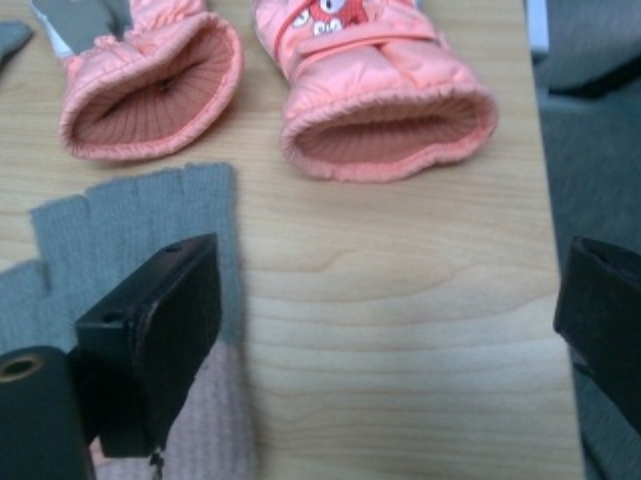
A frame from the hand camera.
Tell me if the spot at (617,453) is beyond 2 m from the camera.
No.
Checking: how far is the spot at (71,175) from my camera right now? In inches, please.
Close to 9.3 in.
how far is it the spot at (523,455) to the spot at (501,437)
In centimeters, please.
Roughly 0.8 cm.
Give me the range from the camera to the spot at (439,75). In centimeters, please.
About 17.7 cm.
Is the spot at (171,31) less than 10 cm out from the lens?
No.
